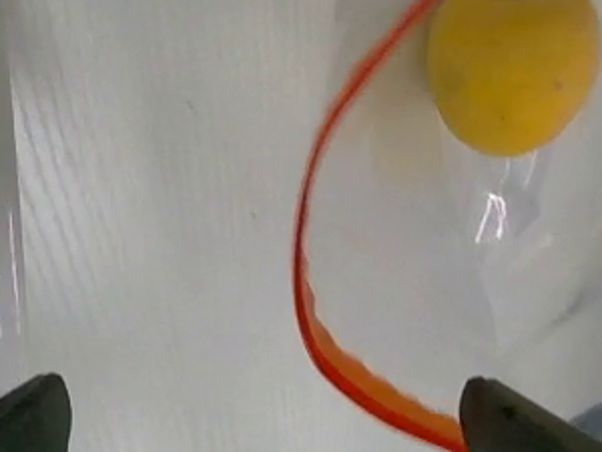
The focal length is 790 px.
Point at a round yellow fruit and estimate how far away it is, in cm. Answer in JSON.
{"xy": [514, 35], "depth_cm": 27.1}
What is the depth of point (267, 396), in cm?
34.5
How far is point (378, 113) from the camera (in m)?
0.307
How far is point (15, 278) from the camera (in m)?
0.165
